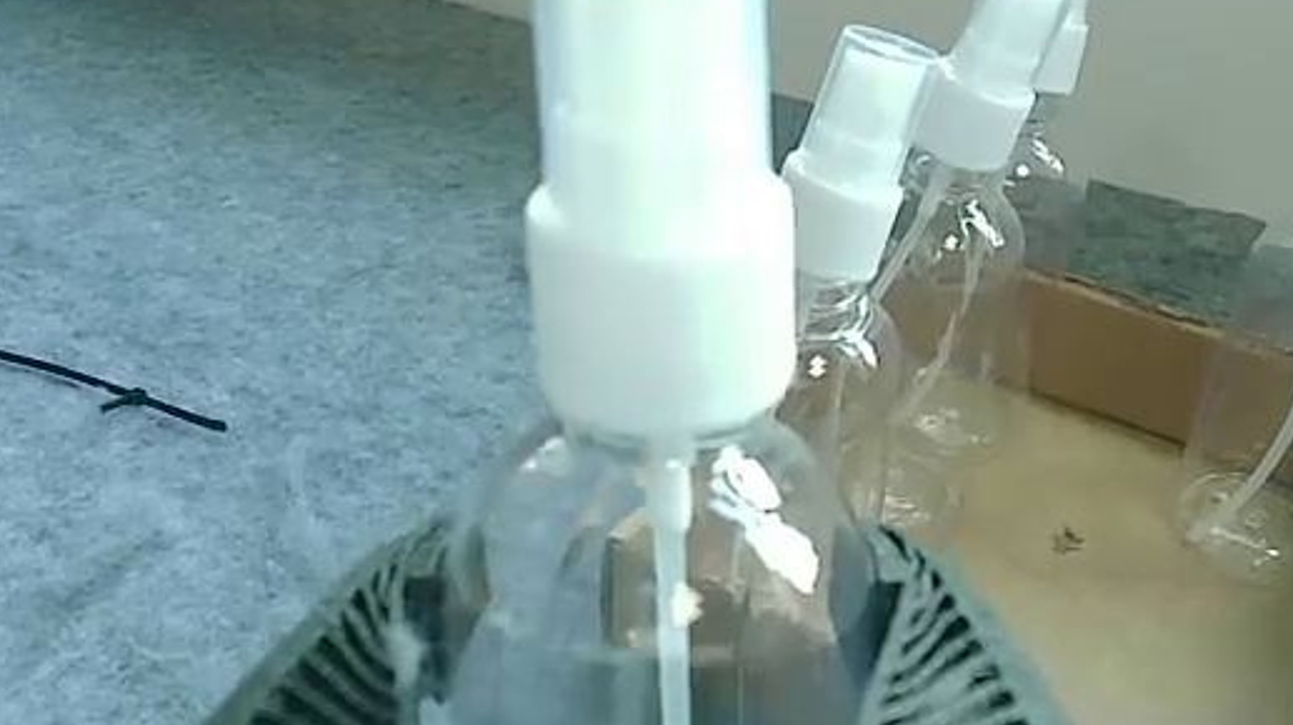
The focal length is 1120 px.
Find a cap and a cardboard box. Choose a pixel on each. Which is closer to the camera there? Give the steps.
Cap: at (841, 176), depth: about 19.3 cm
Cardboard box: at (1234, 708), depth: about 25.4 cm
Depths: 19.3 < 25.4
Closer to the camera: cap
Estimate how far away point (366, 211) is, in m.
0.430
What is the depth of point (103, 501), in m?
0.301
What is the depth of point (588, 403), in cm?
9.9
